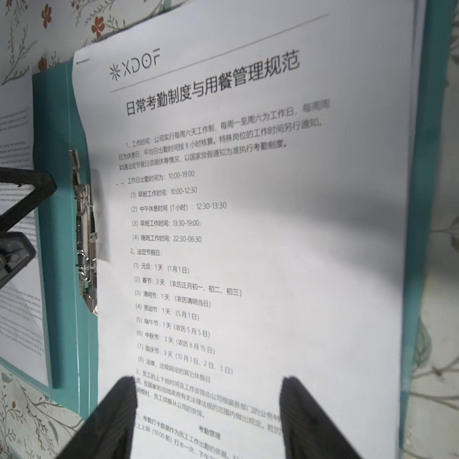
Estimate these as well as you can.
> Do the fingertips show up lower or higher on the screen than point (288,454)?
Higher
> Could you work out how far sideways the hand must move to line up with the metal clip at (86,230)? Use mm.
Left: 92 millimeters
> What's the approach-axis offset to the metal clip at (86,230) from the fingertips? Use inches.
5.1 inches
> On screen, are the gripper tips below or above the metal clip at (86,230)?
Below
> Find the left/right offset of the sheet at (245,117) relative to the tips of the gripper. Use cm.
Right: 2.2 centimeters
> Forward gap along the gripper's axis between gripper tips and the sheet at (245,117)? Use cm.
10.2 centimeters
